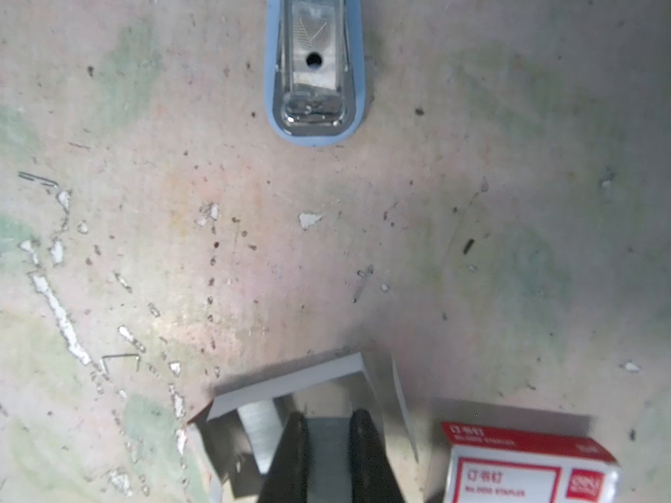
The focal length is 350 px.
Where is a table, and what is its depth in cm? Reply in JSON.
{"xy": [518, 228], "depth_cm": 10.8}
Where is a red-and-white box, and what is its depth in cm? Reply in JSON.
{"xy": [528, 469], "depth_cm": 10.5}
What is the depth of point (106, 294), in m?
0.113
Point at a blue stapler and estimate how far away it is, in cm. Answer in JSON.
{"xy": [314, 46], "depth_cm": 9.7}
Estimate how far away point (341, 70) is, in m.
0.098
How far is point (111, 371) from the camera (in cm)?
11.7
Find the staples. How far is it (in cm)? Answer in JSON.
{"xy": [260, 423], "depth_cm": 10.9}
